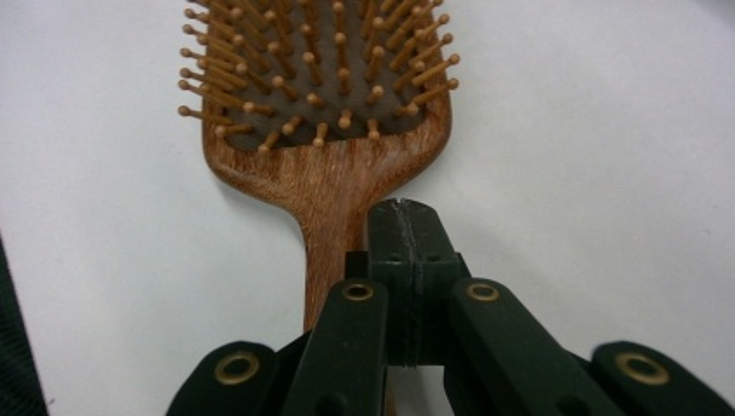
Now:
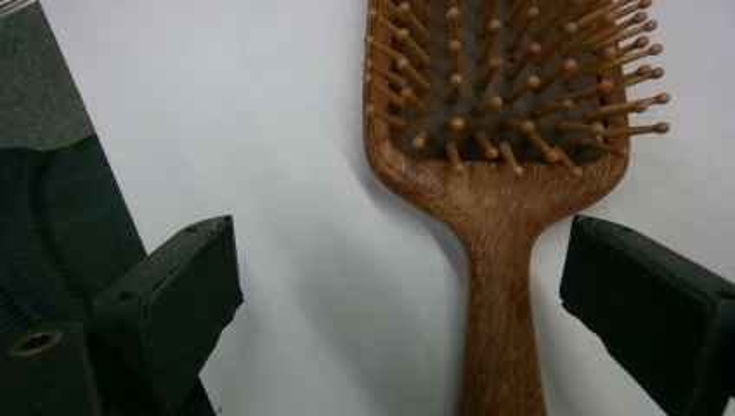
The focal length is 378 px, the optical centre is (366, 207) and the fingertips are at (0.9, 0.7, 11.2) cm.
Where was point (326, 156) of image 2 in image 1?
[183, 156]
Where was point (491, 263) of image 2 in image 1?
[319, 237]
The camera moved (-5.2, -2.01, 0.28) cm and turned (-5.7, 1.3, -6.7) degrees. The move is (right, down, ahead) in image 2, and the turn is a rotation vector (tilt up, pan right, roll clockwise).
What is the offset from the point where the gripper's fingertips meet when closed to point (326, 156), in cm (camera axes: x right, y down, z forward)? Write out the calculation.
In image 1: (183, 156)
Lens distortion: small
Corrected for the turn = (183, 156) rotated by (5.7, -1.3, 6.7) degrees = (178, 94)
Parallax in x = 178 − 326 = -148 px
Pixels from centre = 178 − 366 = -188 px
Depth = (focal length × move right − pixels from centre × move ahead) ÷ parallax = (378 × (-5.2) − (-188) × 0.28) ÷ (-148) = (-1965.6 − (-52.64)) ÷ (-148) = -1912.96 ÷ (-148) = 12.9 cm
Right of the camera = (x − centre x) × depth ÷ focal length = (326 − 366) × 12.9 ÷ 378 = -1.4 cm
Down from the camera = (y − centre y) × depth ÷ focal length = (156 − 207) × 12.9 ÷ 378 = -1.7 cm
From the fingertips = (right, down, depth) − fingertips = (-1.4, -1.7, 12.9) − (0.9, 0.7, 11.2) = (-2.3, -2.4, 1.7) cm
Would closing now pinch that exact spot? no
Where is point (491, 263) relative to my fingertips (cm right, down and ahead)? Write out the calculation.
In image 1: (319, 237)
Lens distortion: small
Corrected for the turn = (319, 237) rotated by (5.7, -1.3, 6.7) degrees = (309, 193)
Parallax in x = 309 − 491 = -182 px
Pixels from centre = 309 − 366 = -57 px
Depth = (focal length × move right − pixels from centre × move ahead) ÷ parallax = (378 × (-5.2) − (-57) × 0.28) ÷ (-182) = (-1965.6 − (-15.96)) ÷ (-182) = -1949.64 ÷ (-182) = 10.7 cm
Right of the camera = (x − centre x) × depth ÷ focal length = (491 − 366) × 10.7 ÷ 378 = 3.5 cm
Down from the camera = (y − centre y) × depth ÷ focal length = (263 − 207) × 10.7 ÷ 378 = 1.6 cm
From the fingertips = (right, down, depth) − fingertips = (3.5, 1.6, 10.7) − (0.9, 0.7, 11.2) = (2.6, 0.9, -0.5) cm
Would closing now pinch that exact spot? maybe
